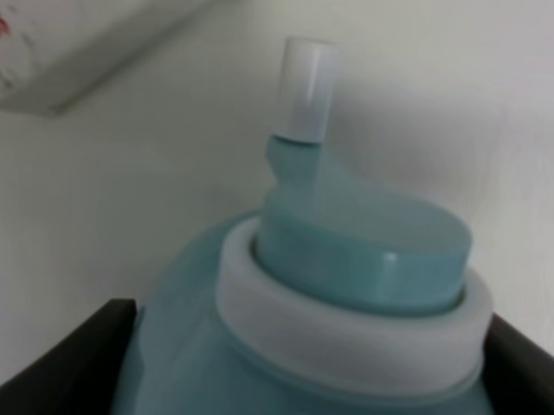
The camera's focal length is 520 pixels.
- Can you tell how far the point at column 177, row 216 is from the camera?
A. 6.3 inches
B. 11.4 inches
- A. 6.3 inches
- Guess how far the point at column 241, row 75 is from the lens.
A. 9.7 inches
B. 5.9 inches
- B. 5.9 inches
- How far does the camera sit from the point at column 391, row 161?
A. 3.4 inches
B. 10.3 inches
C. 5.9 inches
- C. 5.9 inches
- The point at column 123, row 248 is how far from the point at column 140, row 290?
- 0.6 inches
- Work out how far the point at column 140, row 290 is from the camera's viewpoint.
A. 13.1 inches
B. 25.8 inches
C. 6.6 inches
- C. 6.6 inches
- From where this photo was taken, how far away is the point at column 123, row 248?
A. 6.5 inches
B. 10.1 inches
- A. 6.5 inches
